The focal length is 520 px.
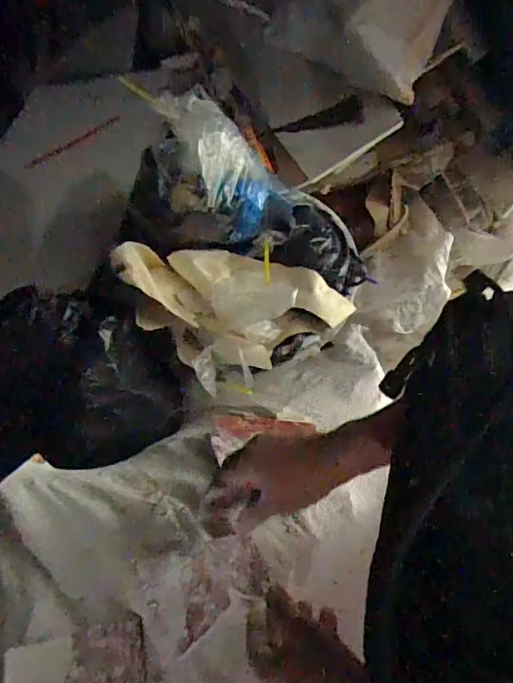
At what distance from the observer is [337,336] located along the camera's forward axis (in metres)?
0.830

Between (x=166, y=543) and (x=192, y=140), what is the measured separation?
582 mm

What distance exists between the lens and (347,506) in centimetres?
58.9

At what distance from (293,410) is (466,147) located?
931 millimetres

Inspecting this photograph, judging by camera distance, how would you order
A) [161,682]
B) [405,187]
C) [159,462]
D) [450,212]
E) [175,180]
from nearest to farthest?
[161,682], [159,462], [175,180], [405,187], [450,212]

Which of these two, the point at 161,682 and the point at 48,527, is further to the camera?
the point at 48,527

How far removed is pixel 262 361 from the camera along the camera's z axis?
79.1 centimetres

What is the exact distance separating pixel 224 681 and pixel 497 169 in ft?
4.046

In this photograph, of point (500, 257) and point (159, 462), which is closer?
point (159, 462)

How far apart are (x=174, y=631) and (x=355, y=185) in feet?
3.142

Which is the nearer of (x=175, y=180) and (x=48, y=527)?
(x=48, y=527)

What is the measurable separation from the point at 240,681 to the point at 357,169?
38.44 inches

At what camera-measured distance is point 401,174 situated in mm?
1246

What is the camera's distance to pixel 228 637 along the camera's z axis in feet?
1.600

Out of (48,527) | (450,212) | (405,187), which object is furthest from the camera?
(450,212)

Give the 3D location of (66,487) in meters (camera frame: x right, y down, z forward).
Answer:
(-0.213, 0.164, 0.581)

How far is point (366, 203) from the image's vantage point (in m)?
1.191

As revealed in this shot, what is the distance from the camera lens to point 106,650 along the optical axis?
48.0cm

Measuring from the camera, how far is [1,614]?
48.7 cm

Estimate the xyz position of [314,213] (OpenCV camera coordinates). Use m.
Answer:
(0.099, -0.217, 0.889)

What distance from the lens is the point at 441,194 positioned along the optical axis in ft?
4.247

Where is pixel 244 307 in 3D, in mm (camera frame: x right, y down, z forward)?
(-17, -50, 778)

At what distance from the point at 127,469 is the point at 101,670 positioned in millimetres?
218
